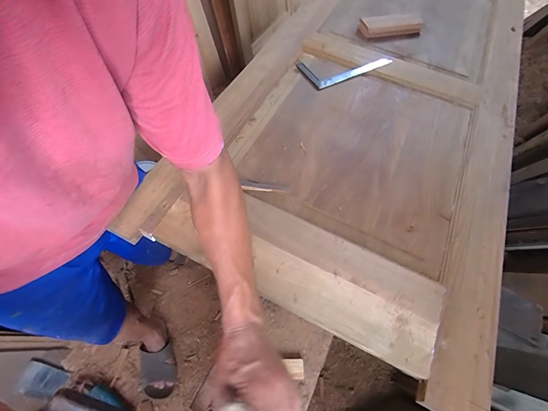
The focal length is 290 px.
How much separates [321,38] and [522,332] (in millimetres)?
984

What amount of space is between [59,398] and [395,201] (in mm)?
698

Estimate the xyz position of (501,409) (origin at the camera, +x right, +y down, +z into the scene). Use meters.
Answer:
(0.470, 0.421, 0.607)

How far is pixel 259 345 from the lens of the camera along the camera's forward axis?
364mm

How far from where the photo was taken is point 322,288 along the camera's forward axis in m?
0.577

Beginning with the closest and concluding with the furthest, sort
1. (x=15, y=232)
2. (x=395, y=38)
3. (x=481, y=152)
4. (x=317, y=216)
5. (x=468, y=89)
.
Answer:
(x=15, y=232) → (x=317, y=216) → (x=481, y=152) → (x=468, y=89) → (x=395, y=38)

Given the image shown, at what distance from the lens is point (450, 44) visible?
3.337ft

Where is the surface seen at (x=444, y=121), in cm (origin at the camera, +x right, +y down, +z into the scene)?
(50.8, -25.0, 87.5)

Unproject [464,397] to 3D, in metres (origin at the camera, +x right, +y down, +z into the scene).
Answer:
(0.323, 0.325, 0.497)

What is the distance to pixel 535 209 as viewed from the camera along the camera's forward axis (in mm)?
895

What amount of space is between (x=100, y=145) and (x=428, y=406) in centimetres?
63.0

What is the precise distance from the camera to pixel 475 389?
504 mm

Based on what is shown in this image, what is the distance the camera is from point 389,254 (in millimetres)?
643

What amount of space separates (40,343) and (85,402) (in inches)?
33.73

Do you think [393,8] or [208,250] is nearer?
[208,250]

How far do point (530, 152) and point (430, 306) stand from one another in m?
1.003

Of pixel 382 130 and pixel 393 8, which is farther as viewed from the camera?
pixel 393 8

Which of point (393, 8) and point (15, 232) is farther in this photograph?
point (393, 8)

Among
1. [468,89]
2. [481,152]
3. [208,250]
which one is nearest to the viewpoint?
[208,250]

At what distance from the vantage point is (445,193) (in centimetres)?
73.3

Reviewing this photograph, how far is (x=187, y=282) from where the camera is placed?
1220 mm

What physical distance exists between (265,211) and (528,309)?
58.3cm

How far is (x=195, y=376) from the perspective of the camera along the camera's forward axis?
3.404 ft
